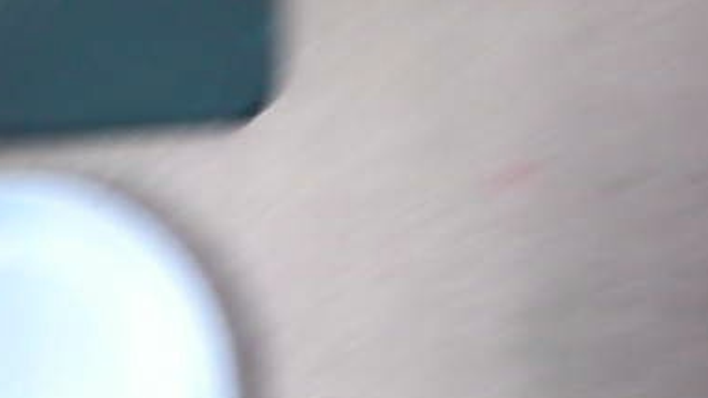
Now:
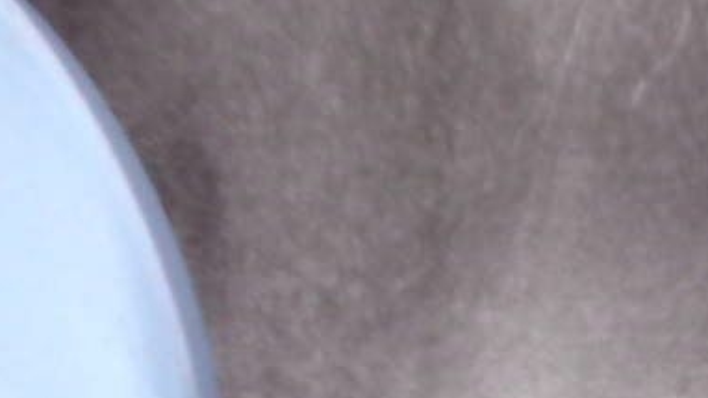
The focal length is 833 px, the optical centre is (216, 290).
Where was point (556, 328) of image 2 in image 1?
out of view
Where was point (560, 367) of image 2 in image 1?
out of view
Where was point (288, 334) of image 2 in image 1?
out of view
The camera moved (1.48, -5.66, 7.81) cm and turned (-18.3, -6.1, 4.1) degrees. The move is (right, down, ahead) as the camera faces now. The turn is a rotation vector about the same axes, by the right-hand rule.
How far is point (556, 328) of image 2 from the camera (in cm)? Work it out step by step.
In image 1: out of view, so can't triangulate
Estimated depth ~ 20.8 cm
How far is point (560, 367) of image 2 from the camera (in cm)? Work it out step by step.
In image 1: out of view, so can't triangulate
Estimated depth ~ 20.8 cm
